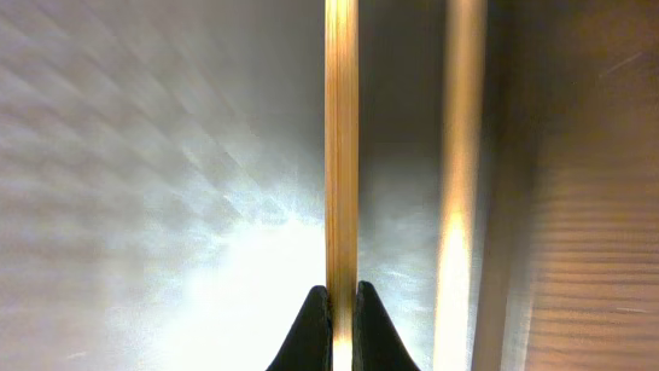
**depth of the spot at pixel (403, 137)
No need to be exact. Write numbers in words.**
thirteen centimetres

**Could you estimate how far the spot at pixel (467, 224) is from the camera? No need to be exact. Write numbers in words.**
thirteen centimetres

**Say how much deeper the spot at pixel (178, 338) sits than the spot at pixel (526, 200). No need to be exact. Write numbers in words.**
two centimetres

